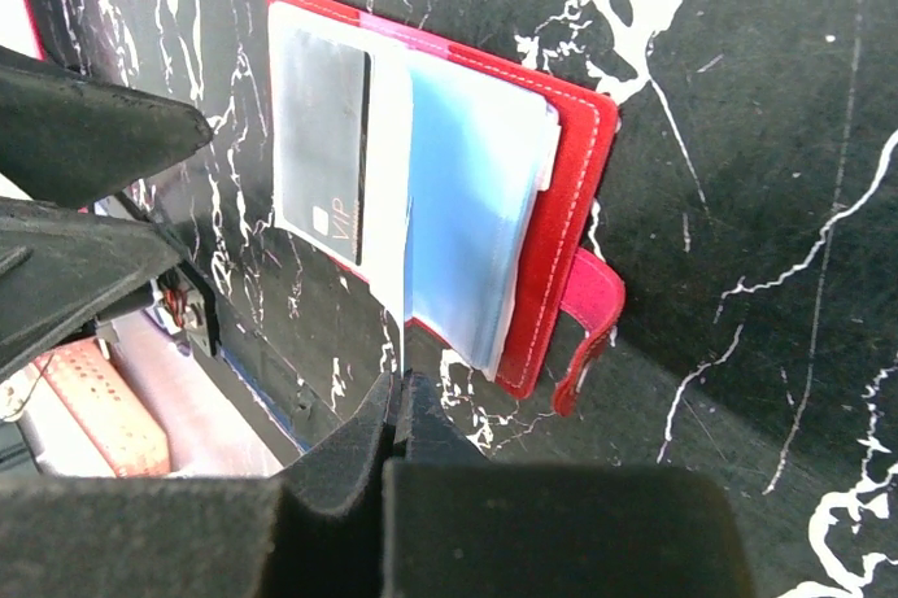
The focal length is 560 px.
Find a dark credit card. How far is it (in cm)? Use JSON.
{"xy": [326, 97], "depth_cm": 20.9}
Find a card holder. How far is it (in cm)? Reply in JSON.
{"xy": [566, 282], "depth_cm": 16.9}
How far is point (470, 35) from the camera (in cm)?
16.3
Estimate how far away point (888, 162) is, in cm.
10.4
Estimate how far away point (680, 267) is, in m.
0.142
